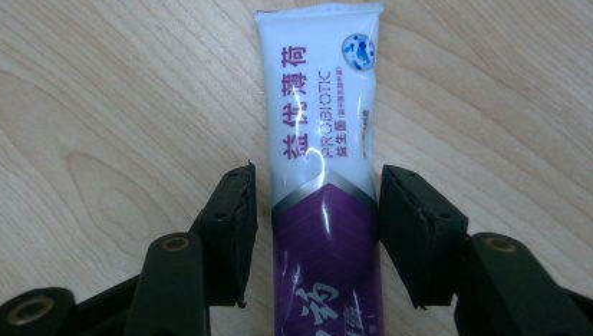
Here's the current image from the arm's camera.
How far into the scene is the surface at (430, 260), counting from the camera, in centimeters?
6.8 centimeters.
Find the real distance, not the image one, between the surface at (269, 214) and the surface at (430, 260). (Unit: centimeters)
6.2 centimeters.
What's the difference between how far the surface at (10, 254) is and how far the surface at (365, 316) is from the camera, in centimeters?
2.0 centimeters.
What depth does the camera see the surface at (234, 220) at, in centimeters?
7.1 centimeters.
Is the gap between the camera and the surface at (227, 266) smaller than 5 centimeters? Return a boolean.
False
